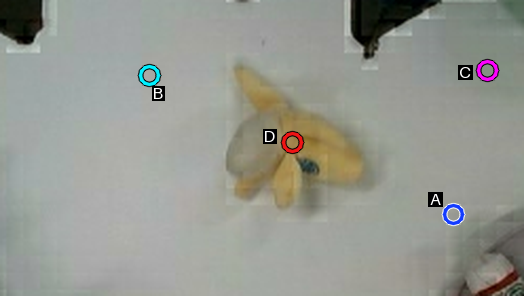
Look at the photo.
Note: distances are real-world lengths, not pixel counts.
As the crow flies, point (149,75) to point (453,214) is 10.0in.
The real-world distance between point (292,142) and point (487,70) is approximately 6.2in.
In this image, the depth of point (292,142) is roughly 19.0in.
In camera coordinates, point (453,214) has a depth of 19.2in.
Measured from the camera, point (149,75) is 19.6in away.
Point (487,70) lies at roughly 18.9in from the camera.
